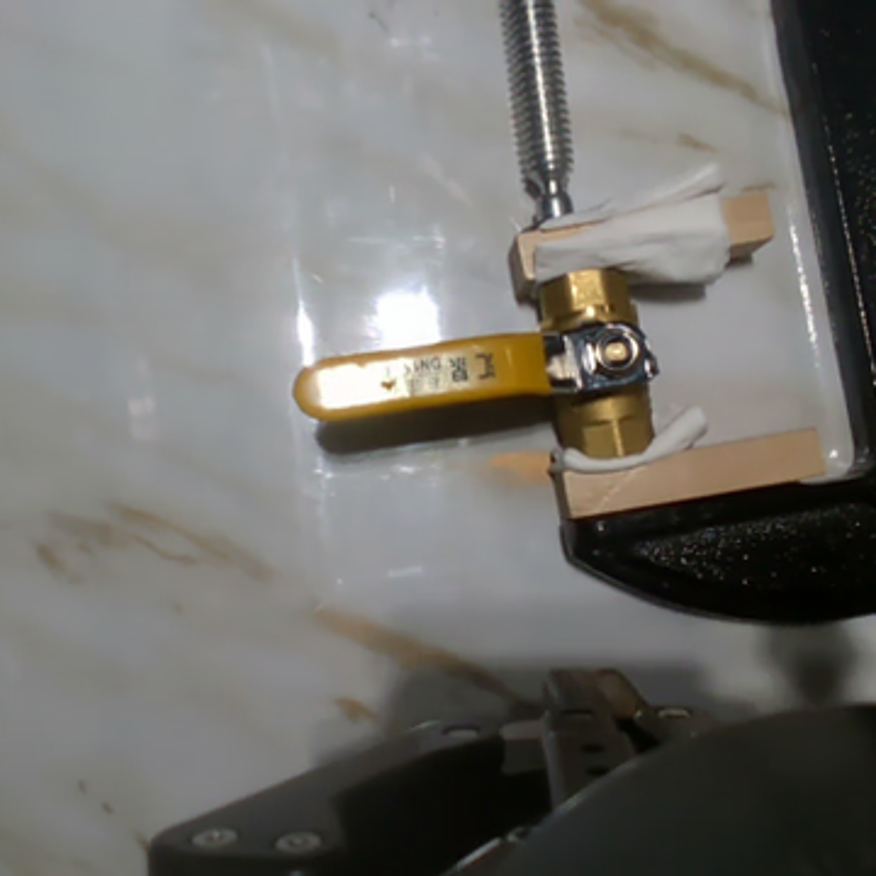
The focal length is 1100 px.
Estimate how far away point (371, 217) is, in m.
0.356
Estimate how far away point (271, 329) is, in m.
0.354
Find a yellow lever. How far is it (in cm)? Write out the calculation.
Pixel: (475, 368)
Edge pixels: (294, 393), (543, 362)
Size in pixels = √((543 − 294)² + (393 − 362)²) = 251 px
Real size ≈ 6.6 cm
Distance = focal length × real size / size in pixels = 1100 × 6.6 / 251 = 28.9 cm
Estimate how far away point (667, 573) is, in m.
0.329
